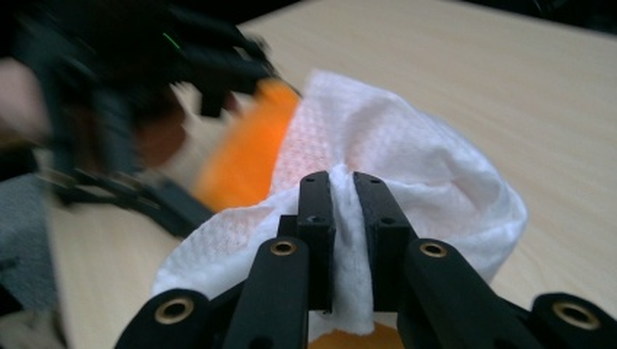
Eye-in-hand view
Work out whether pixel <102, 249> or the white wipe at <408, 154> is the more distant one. Pixel <102, 249>.
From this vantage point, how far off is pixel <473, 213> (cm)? I'd say 10.8 cm.
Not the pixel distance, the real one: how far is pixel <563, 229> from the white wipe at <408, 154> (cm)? It's about 16.9 cm.
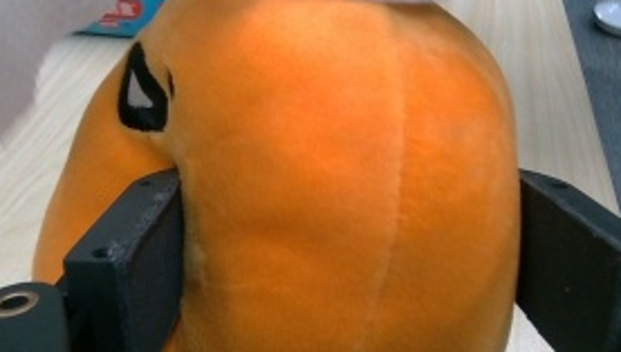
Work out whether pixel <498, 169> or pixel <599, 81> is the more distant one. Pixel <599, 81>.
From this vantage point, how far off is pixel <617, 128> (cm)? I'd say 111.1 cm.
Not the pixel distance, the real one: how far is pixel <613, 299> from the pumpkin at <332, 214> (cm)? It's about 3.9 cm.
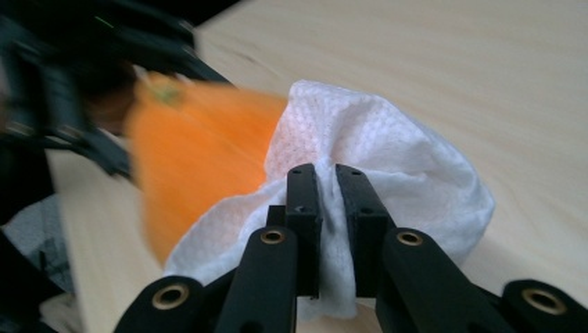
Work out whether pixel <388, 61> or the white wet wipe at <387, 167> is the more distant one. Pixel <388, 61>.
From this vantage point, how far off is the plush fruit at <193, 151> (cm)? I'd say 13.2 cm.
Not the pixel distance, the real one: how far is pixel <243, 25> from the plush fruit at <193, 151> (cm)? It's about 39.2 cm.
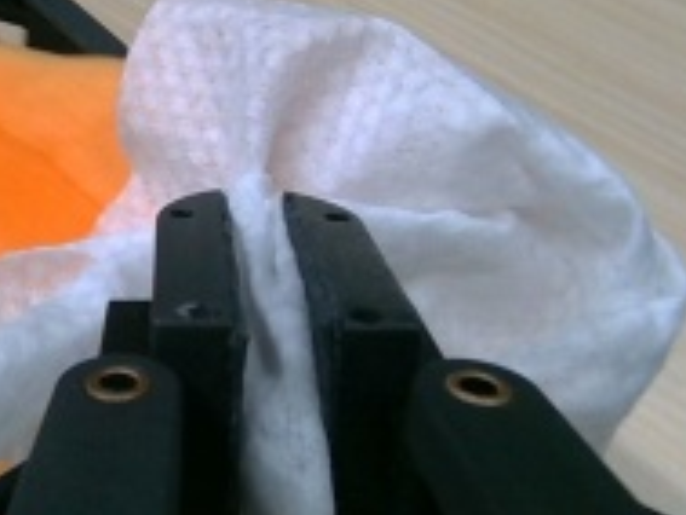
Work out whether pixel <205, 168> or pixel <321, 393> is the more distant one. Pixel <205, 168>.
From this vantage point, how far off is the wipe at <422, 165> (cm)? I'd say 12.5 cm.
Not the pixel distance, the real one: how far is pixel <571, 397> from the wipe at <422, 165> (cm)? It's about 3.9 cm.
